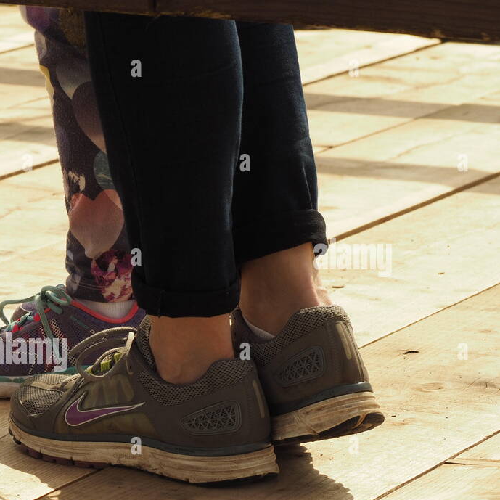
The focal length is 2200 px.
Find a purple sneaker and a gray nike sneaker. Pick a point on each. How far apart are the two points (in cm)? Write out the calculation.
Purple sneaker: at (21, 343), depth ≈ 230.8 cm
Gray nike sneaker: at (146, 415), depth ≈ 205.0 cm
Offset across the image ≈ 13.8 cm
Depth offset = 230.8 - 205.0 = 25.8 cm
Straight-line distance = sqrt(offset across the image^2 + depth offset^2) = sqrt(13.8^2 + 25.8^2) = 29.3 cm
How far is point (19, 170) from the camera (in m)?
3.146
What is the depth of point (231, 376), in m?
2.006
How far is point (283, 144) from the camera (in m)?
2.041
